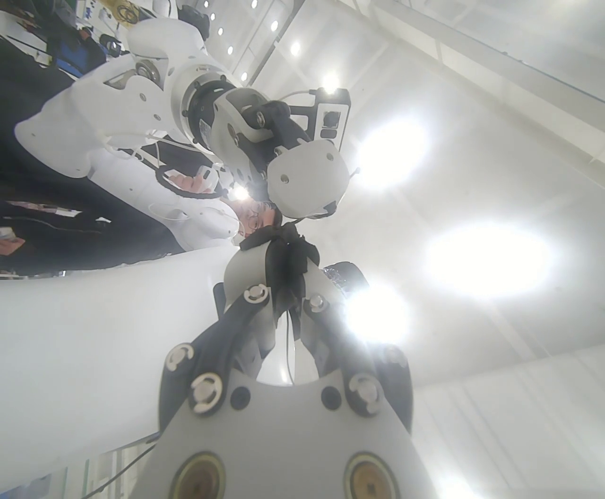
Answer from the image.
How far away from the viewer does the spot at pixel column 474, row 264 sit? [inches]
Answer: about 165.0 in
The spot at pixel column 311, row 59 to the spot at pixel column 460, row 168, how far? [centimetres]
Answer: about 485.5 cm
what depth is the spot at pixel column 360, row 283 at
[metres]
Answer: about 0.550 m
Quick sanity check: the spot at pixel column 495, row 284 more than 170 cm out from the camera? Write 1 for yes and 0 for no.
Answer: 1
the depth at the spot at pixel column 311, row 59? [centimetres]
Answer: about 581.4 cm
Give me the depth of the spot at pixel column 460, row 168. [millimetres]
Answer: about 4191 mm
